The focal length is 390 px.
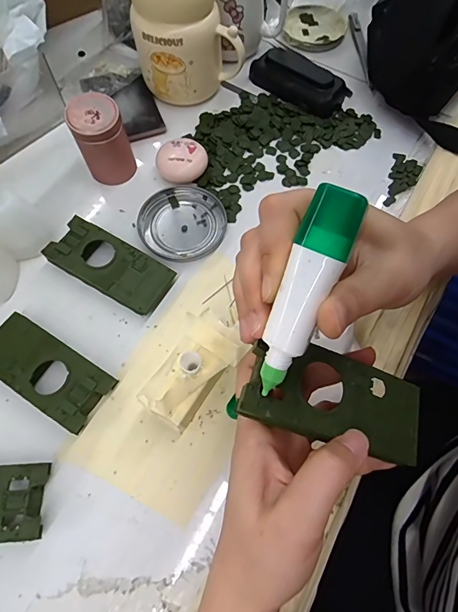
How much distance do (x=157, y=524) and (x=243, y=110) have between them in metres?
0.395

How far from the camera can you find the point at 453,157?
1.264 ft

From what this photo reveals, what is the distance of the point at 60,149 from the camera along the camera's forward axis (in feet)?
1.331

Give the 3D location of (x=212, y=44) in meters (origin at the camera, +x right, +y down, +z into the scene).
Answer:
(-0.015, -0.261, 0.384)

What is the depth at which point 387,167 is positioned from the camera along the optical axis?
39.3 centimetres

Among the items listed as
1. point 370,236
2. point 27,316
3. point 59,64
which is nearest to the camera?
point 370,236

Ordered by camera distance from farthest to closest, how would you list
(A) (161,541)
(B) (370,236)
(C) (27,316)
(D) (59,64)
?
(D) (59,64) → (C) (27,316) → (A) (161,541) → (B) (370,236)

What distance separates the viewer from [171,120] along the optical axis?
420 millimetres

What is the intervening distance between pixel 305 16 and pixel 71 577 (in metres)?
0.627

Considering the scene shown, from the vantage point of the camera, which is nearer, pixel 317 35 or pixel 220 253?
pixel 220 253

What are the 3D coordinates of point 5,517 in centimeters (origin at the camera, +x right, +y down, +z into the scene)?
(-14.2, 13.5, 26.2)

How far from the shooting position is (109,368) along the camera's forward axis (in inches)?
12.49

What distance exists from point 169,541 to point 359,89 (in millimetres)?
484

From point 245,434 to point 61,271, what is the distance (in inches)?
9.07

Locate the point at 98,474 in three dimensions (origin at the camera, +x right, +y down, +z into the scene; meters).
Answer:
(-0.092, 0.120, 0.287)

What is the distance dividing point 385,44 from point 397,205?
177 mm

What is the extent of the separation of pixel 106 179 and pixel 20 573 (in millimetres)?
317

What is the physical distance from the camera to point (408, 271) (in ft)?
0.620

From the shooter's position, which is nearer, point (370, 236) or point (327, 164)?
point (370, 236)

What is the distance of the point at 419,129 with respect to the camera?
1.313 feet

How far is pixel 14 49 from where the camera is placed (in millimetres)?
345

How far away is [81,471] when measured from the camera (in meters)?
0.289

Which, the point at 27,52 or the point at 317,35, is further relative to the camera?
the point at 317,35
